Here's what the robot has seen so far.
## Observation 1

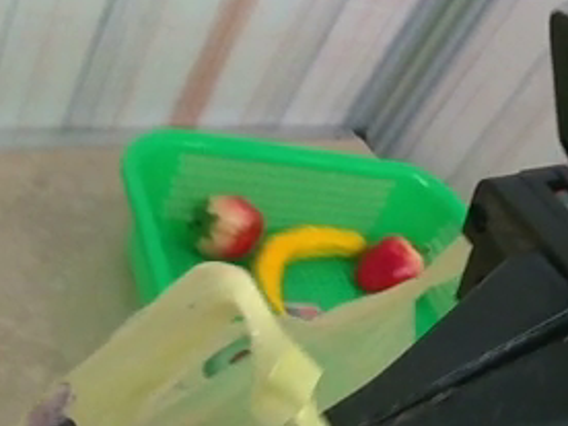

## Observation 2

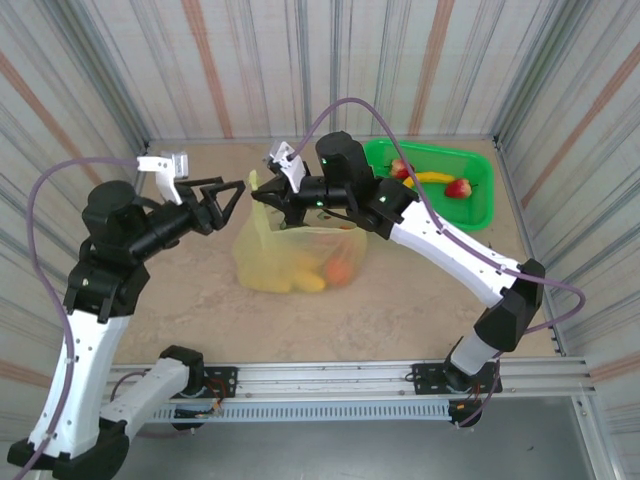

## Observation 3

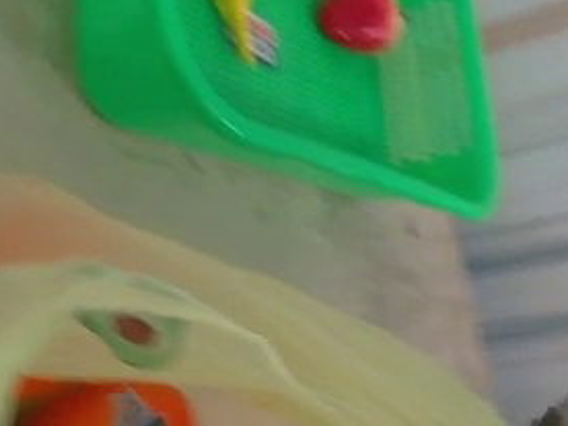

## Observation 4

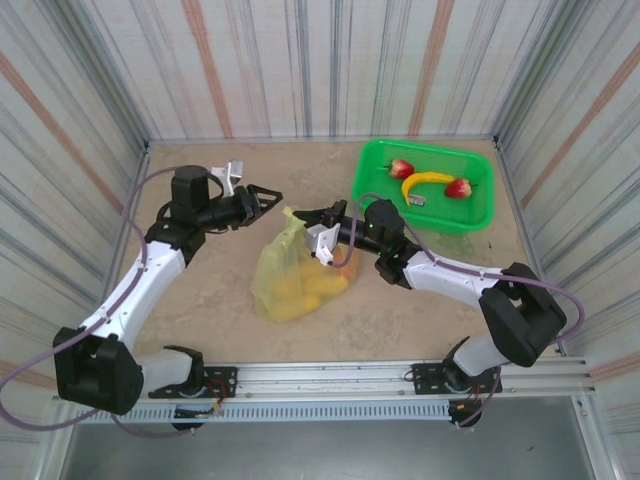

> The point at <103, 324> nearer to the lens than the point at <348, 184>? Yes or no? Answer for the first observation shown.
Yes.
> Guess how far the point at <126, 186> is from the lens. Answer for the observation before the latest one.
17.2 inches.
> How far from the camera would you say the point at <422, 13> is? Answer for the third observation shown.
26.3 inches.
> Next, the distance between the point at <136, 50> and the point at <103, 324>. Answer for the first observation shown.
11.3 inches.
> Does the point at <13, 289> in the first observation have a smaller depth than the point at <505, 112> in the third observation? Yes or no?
Yes.
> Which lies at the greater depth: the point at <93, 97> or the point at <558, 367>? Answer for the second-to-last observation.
The point at <558, 367>.
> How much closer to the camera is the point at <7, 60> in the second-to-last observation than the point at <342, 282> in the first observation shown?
16.3 inches.
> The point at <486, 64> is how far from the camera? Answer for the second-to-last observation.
31.7 inches.
